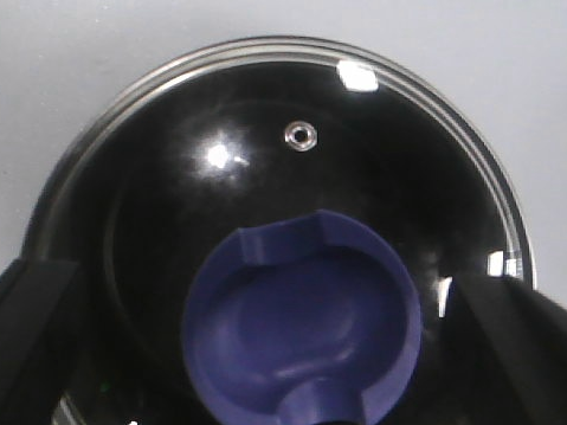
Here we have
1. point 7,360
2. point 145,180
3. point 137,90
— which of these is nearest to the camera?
point 7,360

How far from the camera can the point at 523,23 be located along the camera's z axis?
11.62 inches

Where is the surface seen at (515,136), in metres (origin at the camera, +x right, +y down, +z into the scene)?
(0.118, -0.039, 0.298)

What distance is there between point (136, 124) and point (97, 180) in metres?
0.023

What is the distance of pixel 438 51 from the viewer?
290 mm

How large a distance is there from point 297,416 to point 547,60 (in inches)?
9.26

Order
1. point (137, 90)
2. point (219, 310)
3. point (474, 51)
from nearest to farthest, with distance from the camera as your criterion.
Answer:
point (219, 310) < point (137, 90) < point (474, 51)

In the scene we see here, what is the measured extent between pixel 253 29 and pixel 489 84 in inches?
4.81

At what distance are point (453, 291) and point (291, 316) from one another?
0.056 meters

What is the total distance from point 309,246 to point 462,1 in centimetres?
19.7

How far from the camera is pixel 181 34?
0.901ft

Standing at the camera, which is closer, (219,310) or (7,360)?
(7,360)

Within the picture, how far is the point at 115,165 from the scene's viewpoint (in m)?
0.202

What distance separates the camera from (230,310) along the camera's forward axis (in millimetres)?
149

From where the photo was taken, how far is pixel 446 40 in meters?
0.290

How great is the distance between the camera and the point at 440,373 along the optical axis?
236 millimetres

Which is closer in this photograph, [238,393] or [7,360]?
[7,360]

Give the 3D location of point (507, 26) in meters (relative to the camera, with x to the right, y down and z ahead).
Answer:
(0.113, -0.094, 0.294)

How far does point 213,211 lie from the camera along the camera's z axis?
27.8 cm

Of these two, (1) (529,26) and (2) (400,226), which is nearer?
(2) (400,226)

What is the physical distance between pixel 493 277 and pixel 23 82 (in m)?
0.239

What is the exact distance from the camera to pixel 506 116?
29.7cm

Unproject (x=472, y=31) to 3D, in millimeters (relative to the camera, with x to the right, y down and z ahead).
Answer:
(96, -91, 292)
